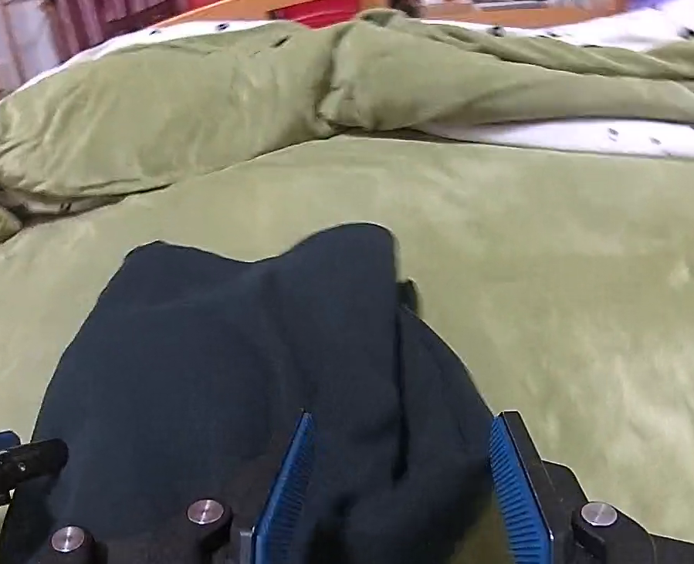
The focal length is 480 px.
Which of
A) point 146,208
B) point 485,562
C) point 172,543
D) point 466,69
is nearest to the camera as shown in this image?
point 172,543

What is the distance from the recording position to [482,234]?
1.307 ft

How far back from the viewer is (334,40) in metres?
0.68

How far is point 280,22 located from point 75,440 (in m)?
0.85

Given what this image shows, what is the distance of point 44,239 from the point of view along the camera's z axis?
2.255 ft

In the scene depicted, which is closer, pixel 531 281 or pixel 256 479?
pixel 256 479

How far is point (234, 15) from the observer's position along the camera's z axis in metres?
0.95

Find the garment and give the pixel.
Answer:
(255, 363)

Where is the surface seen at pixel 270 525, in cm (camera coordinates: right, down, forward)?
(-1.4, 4.2, 7.5)

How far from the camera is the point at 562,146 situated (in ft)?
1.68

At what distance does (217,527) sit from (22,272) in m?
0.72

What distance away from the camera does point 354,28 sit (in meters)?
0.67

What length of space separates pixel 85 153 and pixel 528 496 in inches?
32.88

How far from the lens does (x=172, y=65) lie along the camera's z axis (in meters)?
0.78

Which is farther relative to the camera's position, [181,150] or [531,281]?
[181,150]

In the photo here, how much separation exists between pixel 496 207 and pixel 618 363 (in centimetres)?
21.9

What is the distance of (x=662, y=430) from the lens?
0.683 ft

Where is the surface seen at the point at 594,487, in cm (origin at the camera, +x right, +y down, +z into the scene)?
(12.1, 10.2, 19.7)
